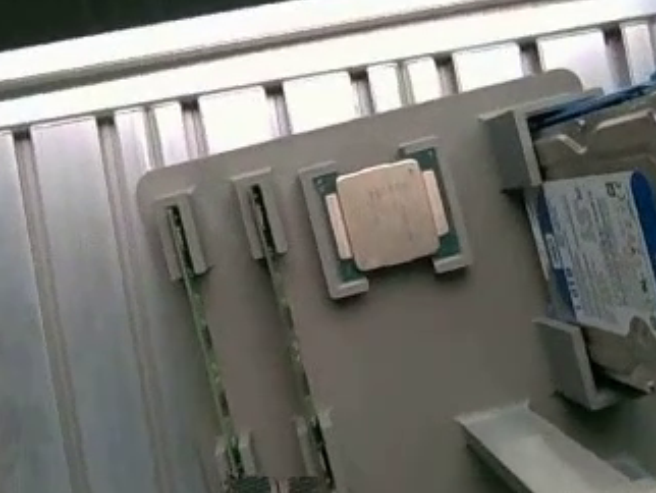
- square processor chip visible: 1
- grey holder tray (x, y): (443, 367)
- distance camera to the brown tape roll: Not in the image
